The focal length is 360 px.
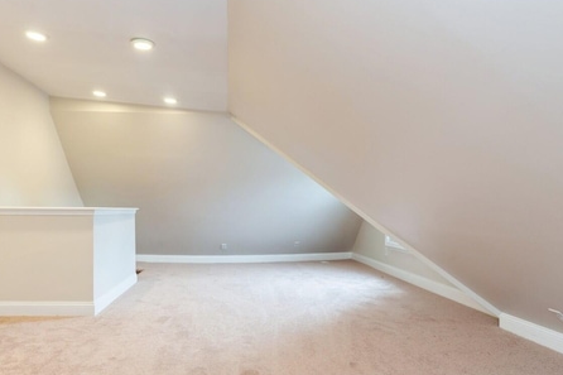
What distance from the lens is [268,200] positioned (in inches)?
218

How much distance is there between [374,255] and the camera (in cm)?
617

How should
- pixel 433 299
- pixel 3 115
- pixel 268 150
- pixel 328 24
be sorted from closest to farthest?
pixel 328 24, pixel 3 115, pixel 433 299, pixel 268 150

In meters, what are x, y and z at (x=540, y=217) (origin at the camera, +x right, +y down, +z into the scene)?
(1.18, 0.14, 1.82)

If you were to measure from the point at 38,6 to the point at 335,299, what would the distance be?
3688 mm

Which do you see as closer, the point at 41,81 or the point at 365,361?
the point at 365,361

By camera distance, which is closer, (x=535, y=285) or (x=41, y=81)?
(x=535, y=285)

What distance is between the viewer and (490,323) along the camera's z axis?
3338mm

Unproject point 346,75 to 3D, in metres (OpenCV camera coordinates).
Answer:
(0.31, -0.56, 1.84)

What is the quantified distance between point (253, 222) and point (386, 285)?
2.17 metres

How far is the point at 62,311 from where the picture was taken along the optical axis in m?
2.86

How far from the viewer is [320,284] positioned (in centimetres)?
471

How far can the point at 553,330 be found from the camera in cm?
281

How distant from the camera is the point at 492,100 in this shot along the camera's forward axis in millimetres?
1399

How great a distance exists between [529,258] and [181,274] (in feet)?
13.2

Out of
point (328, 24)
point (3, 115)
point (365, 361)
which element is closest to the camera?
point (328, 24)

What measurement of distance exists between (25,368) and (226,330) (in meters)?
1.39

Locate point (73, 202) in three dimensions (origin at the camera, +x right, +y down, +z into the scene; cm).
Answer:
(-308, 22, 491)

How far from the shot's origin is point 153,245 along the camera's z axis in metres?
5.81

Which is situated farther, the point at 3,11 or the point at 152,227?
the point at 152,227

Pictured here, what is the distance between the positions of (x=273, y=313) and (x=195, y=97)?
8.03ft

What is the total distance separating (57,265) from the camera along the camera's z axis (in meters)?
2.86

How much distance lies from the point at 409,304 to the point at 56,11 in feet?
13.2
